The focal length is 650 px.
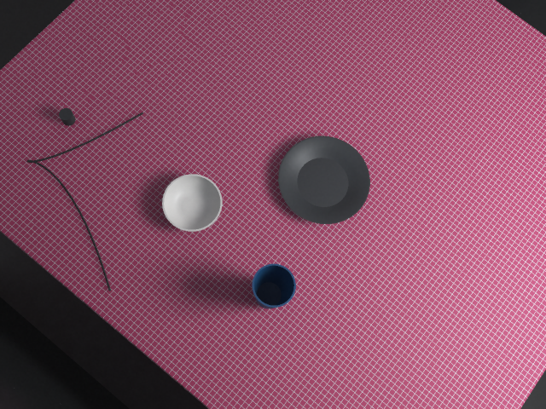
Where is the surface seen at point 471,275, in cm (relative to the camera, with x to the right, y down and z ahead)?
(36.6, 13.1, 119.5)

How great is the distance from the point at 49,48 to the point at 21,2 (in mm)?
891

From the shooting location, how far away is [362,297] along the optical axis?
45.96 inches

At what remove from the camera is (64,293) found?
177.6cm

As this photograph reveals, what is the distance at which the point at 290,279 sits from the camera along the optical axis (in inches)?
41.95

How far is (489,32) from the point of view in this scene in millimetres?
1339

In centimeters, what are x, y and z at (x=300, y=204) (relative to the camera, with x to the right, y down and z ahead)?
(5.1, -0.1, 119.4)

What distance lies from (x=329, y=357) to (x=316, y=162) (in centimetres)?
36.0

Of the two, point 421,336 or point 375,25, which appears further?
point 375,25

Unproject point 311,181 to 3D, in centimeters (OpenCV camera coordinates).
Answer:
(7.3, -4.4, 121.5)

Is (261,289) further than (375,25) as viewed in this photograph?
No

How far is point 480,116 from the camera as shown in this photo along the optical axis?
1.285 metres

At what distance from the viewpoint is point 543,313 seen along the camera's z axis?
46.75 inches

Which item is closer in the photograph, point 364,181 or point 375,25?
point 364,181

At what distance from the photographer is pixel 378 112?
4.163 ft

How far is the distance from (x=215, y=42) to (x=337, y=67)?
24.7cm

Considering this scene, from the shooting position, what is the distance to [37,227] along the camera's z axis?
1.154 metres

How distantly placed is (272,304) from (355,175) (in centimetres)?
28.8

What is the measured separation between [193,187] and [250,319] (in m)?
0.261

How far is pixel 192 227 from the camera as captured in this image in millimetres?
1161

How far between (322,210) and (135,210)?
0.343 m
